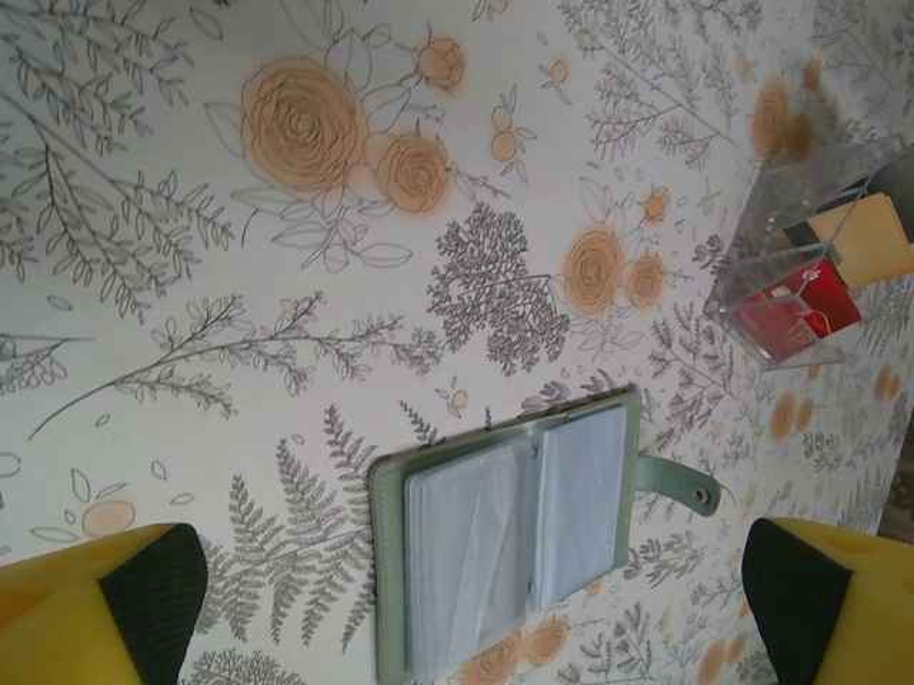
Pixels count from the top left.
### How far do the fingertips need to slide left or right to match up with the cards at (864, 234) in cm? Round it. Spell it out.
right by twenty-three centimetres

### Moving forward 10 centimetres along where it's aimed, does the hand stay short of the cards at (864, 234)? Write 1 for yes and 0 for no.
1

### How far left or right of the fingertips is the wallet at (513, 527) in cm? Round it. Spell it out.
right by two centimetres

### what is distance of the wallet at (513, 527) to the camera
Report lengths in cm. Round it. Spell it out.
twenty-five centimetres

